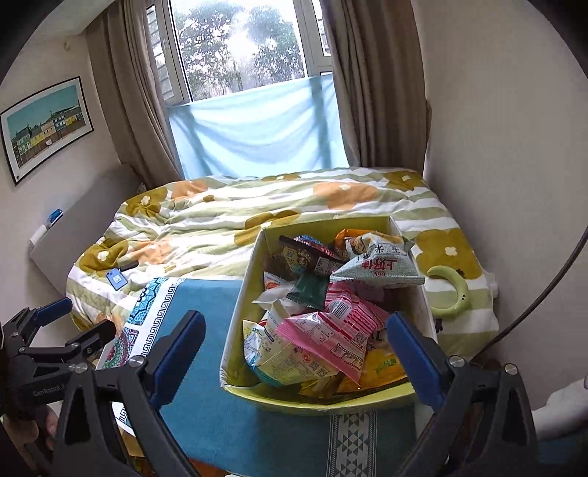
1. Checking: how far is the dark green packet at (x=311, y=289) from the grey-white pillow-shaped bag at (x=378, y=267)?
0.088 m.
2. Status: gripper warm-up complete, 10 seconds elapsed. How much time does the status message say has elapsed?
10 seconds
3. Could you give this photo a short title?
Box of Packets by the Bed
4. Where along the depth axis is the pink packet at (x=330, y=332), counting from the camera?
0.220 m.
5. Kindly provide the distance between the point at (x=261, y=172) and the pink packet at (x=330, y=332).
1.467 m.
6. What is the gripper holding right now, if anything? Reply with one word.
Nothing
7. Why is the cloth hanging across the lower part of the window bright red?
The cloth across the lower part of the window is actually light blue, not red.
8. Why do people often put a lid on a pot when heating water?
A lid traps heat and steam, so the water boils faster and uses less energy.
